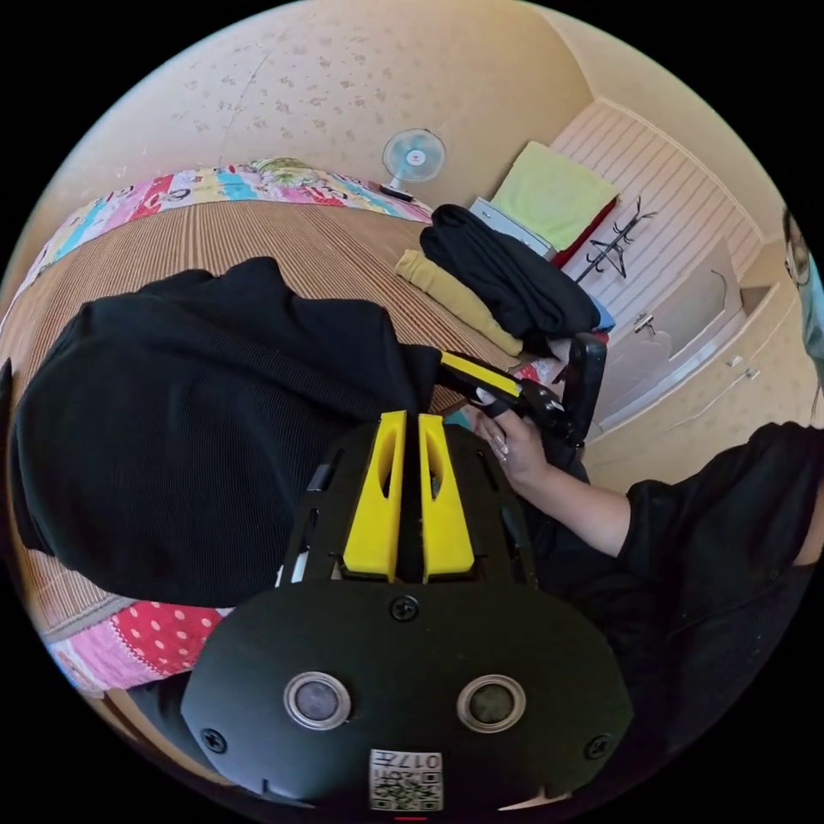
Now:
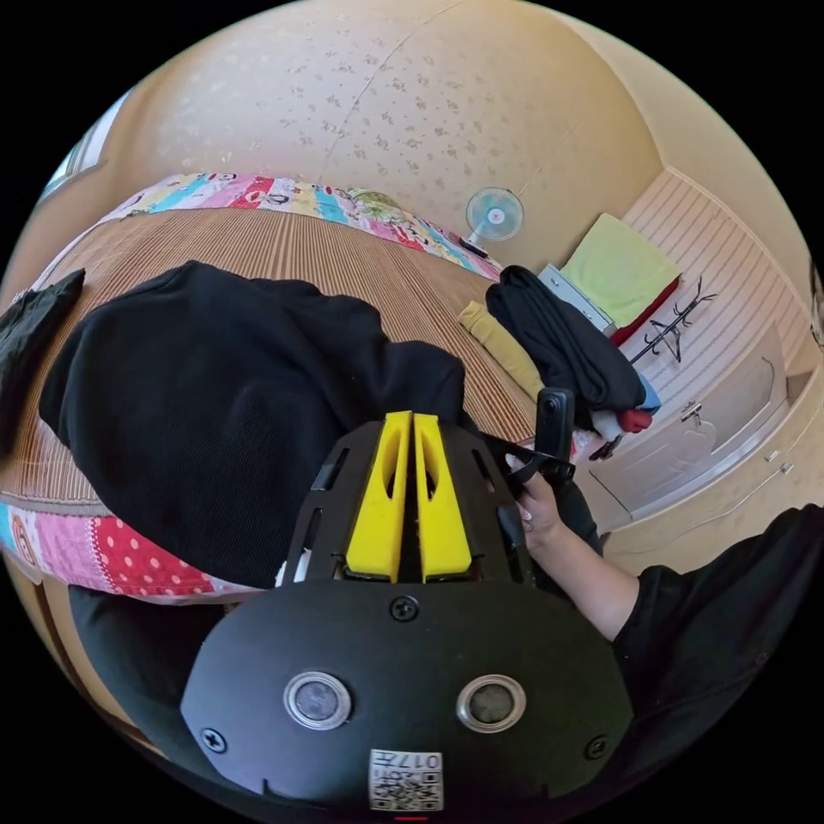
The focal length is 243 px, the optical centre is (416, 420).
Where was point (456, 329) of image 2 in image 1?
[394, 281]
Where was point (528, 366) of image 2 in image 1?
[478, 306]
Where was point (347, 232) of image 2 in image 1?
[257, 206]
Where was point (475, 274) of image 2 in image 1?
[404, 219]
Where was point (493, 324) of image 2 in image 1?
[433, 269]
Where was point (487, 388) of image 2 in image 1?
[438, 335]
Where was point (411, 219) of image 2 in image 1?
[325, 176]
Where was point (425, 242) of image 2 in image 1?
[344, 197]
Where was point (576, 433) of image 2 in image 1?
[537, 363]
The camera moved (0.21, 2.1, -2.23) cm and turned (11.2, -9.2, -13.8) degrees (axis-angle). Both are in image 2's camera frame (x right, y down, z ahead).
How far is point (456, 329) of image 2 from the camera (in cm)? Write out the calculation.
Same point in image 1: (394, 281)
Lens distortion: too large to triangulate
Depth by eye ≈ 60.2 cm
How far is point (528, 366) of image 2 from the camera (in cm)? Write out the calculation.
Same point in image 1: (478, 306)
Lens distortion: too large to triangulate
Depth by eye ≈ 56.5 cm
